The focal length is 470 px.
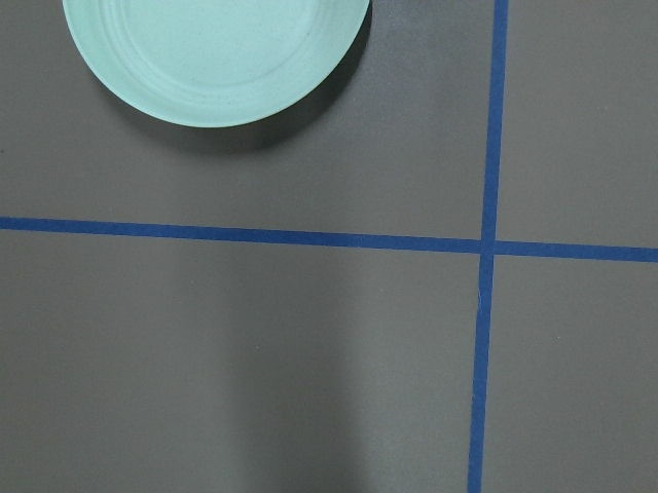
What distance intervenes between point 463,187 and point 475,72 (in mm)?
85

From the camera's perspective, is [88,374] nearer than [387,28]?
No

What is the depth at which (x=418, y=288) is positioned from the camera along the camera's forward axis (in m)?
0.355

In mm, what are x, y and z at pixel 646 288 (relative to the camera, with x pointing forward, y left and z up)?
(342, -230, -31)

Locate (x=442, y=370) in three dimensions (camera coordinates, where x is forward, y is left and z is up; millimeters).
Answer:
(355, -85, -94)

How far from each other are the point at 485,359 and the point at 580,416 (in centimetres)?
8.0

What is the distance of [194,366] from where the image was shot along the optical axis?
37.0cm

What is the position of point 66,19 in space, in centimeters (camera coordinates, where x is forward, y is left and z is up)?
(37.4, 20.8, 17.9)

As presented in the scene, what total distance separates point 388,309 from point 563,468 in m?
0.175

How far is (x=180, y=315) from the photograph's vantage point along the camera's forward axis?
0.370m

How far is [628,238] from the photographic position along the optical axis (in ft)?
1.124

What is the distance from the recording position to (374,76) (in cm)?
35.5

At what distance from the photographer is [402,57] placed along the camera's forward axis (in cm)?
35.3

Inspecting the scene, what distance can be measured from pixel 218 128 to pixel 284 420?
0.756 ft

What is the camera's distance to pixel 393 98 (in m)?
0.354

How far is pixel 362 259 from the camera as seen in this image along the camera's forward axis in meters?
0.358

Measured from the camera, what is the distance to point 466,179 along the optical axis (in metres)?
0.351

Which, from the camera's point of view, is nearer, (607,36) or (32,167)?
(607,36)

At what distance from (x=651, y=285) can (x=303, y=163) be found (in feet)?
0.882

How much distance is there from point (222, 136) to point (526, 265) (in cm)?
24.8
